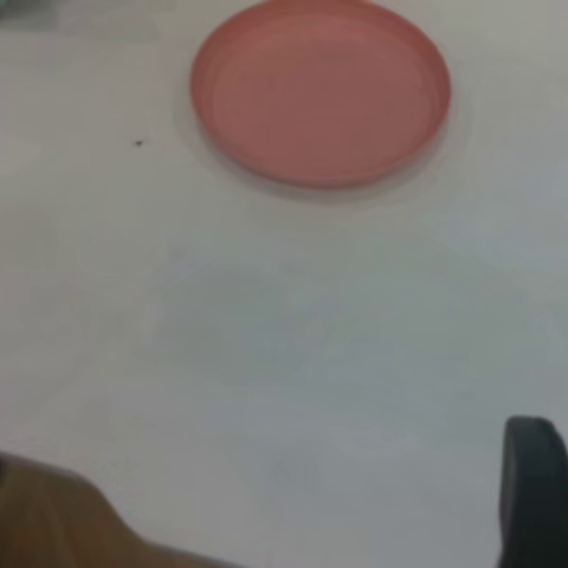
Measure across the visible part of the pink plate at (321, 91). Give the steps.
True size ≈ 20.2 cm
Opposite edges: (191, 94), (450, 94)
Size in the image = 450 - 191 = 259 px
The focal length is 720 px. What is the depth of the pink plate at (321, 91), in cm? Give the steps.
Distance from the camera = focal length · true size / size in the image = 720 · 20.2 / 259 = 56.2 cm
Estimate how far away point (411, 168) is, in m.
0.546
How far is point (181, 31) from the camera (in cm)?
60.7
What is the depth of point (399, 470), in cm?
42.5
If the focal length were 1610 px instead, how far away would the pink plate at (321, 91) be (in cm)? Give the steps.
Distance from the camera = focal length · true size / size in the image = 1610 · 20.2 / 259 = 125.6 cm
